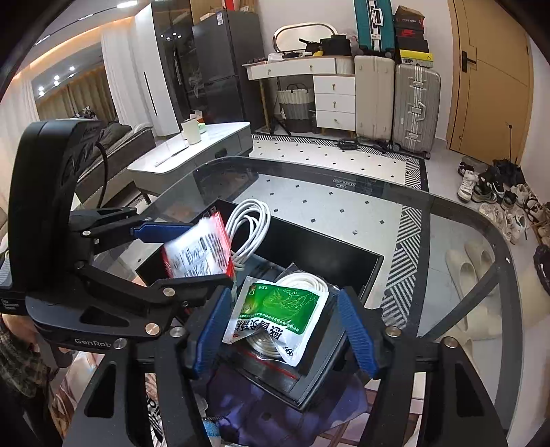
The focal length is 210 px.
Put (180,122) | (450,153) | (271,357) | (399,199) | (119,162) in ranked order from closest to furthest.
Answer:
(271,357) < (399,199) < (119,162) < (450,153) < (180,122)

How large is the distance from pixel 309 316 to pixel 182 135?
1412mm

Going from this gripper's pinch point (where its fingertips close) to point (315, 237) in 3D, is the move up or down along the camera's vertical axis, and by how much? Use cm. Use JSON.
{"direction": "up", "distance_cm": 3.7}

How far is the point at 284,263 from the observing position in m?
0.224

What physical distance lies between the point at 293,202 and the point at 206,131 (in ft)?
3.334

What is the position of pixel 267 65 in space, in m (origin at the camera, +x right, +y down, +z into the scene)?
(-0.149, -1.479, 1.357)

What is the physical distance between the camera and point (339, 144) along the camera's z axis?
1.465 metres

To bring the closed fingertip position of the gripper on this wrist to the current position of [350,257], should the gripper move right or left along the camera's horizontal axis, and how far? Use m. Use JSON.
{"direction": "right", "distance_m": 0.049}

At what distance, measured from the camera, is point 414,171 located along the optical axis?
1172mm

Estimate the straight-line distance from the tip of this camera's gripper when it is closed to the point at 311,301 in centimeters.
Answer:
4.7

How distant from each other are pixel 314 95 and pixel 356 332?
1.838 meters

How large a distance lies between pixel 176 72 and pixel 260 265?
290.6 centimetres

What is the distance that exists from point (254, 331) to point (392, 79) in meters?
1.667

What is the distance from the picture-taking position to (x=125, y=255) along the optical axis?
1.021 feet

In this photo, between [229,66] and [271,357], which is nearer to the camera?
[271,357]

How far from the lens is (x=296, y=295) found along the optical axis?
0.173m

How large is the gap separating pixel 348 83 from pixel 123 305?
1748 millimetres

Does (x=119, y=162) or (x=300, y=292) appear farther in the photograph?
(x=119, y=162)

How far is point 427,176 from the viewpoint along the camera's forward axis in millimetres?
1131

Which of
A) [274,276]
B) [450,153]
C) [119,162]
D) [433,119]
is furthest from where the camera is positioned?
[450,153]

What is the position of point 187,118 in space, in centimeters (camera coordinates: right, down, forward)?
(-128.6, -158.1, 223.9)

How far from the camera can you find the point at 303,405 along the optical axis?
3.20 inches

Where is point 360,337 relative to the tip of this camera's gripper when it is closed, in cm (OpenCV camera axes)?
(3.1, 0.6, -4.9)

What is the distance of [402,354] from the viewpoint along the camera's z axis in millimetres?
60

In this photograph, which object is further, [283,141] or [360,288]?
[283,141]

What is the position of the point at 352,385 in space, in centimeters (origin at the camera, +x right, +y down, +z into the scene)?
(5.7, 12.4, 13.9)

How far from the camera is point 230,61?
4.581ft
